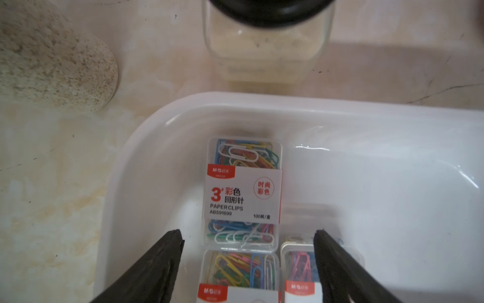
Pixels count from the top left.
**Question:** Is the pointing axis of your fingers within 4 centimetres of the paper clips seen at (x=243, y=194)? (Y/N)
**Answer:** Y

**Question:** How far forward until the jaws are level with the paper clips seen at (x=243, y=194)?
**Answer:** 1.9 centimetres

